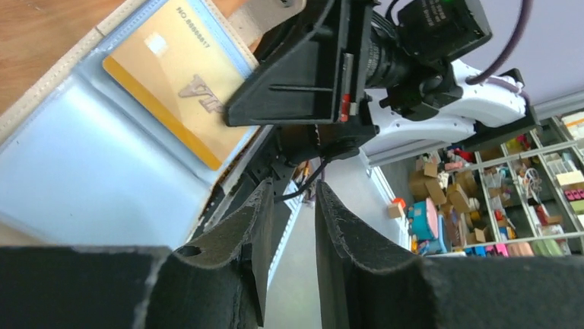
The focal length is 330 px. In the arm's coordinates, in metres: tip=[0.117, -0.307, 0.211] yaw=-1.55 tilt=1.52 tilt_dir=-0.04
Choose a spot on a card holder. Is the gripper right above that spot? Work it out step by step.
Card holder: pixel (68, 177)
Where the gripper would land: (199, 220)
Error right in the image ~ -0.071 m
Error up in the image ~ -0.008 m (measured in the arm's xy plane; from this camera angle, the point appears above the landing spot)
Image right, in the arm's axes = (cos(yaw), sin(yaw)) = (cos(-1.55), sin(-1.55)) = (0.021, -1.000)
Image up, in the arm's axes = (-sin(yaw), cos(yaw)) = (1.000, 0.021)
Move = error right * image right + error up * image up = -0.071 * (0.021, -1.000) + (-0.008) * (1.000, 0.021) = (-0.009, 0.071) m
New position = tip + move = (0.117, -0.307) + (-0.009, 0.071) = (0.108, -0.236) m
Distance to move = sqrt((-0.009)**2 + 0.071**2) = 0.072 m
Lined up (within 0.02 m)? 0.072 >= 0.02, so no
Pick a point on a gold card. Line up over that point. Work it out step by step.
Gold card: pixel (171, 78)
Where the gripper would land: (199, 220)
Error right in the image ~ -0.052 m
Error up in the image ~ 0.051 m
Image right, in the arm's axes = (cos(yaw), sin(yaw)) = (cos(-1.55), sin(-1.55)) = (0.021, -1.000)
Image up, in the arm's axes = (-sin(yaw), cos(yaw)) = (1.000, 0.021)
Move = error right * image right + error up * image up = -0.052 * (0.021, -1.000) + 0.051 * (1.000, 0.021) = (0.050, 0.053) m
New position = tip + move = (0.117, -0.307) + (0.050, 0.053) = (0.167, -0.254) m
Distance to move = sqrt(0.050**2 + 0.053**2) = 0.073 m
Already lined up (within 0.02 m)? 0.073 >= 0.02, so no
